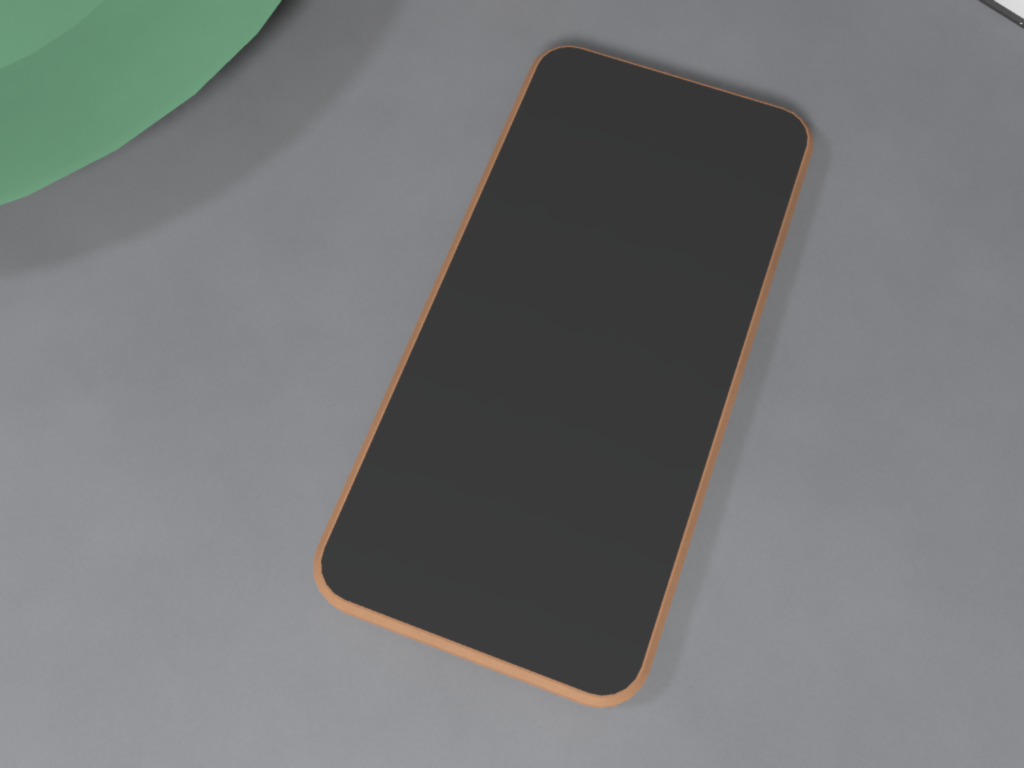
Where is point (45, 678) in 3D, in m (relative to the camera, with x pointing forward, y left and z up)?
(0.222, 0.100, -0.063)

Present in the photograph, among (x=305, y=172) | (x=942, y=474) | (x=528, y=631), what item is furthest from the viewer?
(x=305, y=172)

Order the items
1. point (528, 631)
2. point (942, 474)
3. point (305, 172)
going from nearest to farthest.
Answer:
point (528, 631) → point (942, 474) → point (305, 172)

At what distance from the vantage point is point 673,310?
0.801 ft

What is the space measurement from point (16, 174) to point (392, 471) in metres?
0.11

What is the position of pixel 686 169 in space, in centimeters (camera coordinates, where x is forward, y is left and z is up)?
(25.8, -4.3, 5.3)

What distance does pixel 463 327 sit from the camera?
243mm

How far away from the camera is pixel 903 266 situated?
258mm

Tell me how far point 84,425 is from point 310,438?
53mm

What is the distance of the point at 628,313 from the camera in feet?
0.80

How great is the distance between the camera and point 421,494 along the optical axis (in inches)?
8.98

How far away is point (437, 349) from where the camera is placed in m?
0.24

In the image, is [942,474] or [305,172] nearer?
[942,474]

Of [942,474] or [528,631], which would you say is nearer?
[528,631]

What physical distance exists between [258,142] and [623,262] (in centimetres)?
10.1

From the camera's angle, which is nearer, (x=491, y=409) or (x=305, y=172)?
(x=491, y=409)

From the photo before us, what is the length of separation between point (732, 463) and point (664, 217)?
0.203ft

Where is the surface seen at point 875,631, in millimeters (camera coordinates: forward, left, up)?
(225, -79, -54)

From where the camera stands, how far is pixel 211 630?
0.740 feet

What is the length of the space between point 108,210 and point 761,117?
0.17 meters

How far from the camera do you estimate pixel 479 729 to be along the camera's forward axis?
218 mm

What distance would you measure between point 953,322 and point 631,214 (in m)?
0.08

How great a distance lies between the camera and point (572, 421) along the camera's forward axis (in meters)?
0.23
